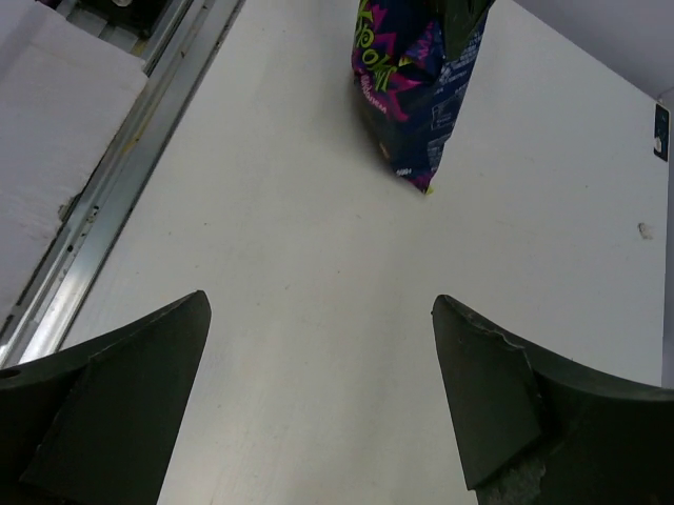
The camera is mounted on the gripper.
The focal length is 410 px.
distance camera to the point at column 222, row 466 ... 348 millimetres
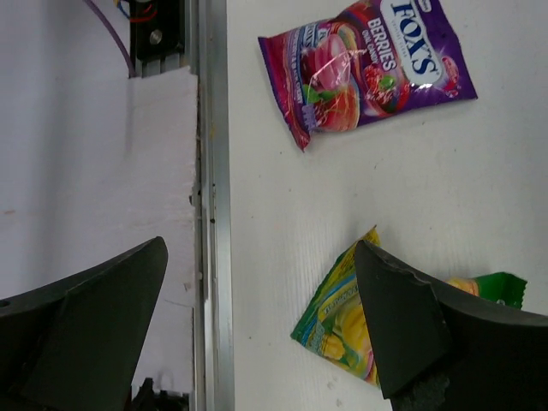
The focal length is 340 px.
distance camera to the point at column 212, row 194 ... 384 millimetres
